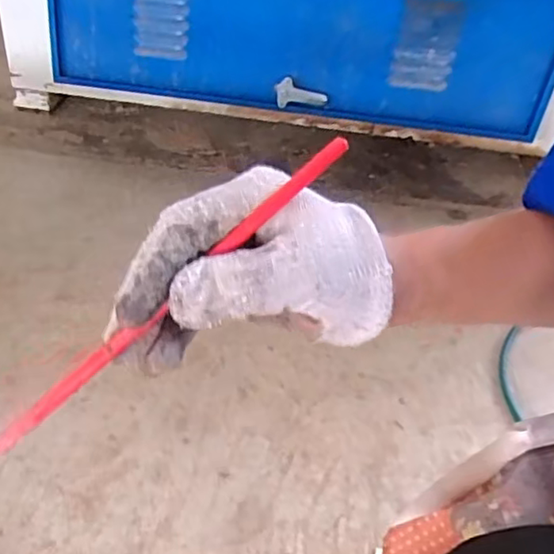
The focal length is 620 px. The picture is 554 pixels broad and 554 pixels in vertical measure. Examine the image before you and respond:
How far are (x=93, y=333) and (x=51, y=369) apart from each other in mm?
88

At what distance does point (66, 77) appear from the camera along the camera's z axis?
1.226 m

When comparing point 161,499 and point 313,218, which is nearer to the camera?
point 313,218

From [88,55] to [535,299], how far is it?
1108 mm

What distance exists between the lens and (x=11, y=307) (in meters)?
0.936

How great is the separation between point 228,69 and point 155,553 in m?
0.890

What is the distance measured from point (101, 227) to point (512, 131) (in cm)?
82.9

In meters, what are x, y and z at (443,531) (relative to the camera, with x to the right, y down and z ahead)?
(0.106, 0.164, 0.432)

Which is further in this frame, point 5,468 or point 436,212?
point 436,212

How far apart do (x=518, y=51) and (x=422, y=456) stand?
789mm

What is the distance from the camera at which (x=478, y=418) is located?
0.904m

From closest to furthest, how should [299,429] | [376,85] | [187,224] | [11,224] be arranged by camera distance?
[187,224], [299,429], [11,224], [376,85]

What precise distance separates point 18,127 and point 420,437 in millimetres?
1008

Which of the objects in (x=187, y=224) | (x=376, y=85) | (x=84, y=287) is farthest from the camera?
(x=376, y=85)

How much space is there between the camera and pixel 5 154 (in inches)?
47.40

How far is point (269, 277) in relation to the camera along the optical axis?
0.784 ft

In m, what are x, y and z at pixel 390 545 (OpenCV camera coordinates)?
(0.074, 0.180, 0.445)

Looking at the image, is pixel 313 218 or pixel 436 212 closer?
pixel 313 218

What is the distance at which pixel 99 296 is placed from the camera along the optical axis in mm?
954

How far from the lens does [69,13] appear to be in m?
1.153

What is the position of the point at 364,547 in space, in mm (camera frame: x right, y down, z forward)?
(95, 305, 745)

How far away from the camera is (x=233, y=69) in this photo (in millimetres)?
1221

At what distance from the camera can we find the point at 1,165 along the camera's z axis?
117.3cm
